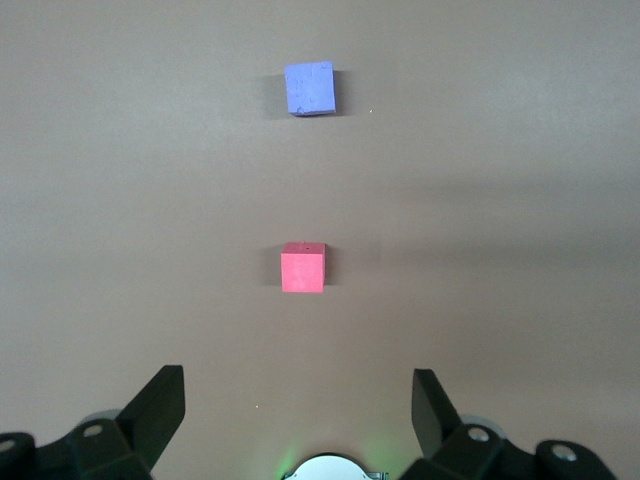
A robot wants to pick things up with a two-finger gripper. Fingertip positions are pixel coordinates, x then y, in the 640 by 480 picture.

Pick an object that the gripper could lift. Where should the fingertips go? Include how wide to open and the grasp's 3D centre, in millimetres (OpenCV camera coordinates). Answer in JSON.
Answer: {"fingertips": [[281, 94], [342, 88]], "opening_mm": 81, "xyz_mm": [-15, -206, 520]}

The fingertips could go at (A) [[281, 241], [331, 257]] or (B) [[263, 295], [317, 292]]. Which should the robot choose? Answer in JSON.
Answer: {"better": "A", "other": "slips"}

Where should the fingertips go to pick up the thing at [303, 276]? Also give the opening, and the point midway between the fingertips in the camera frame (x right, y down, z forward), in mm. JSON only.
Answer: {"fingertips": [[278, 265], [331, 266]], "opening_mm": 80, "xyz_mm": [-28, 33, 584]}

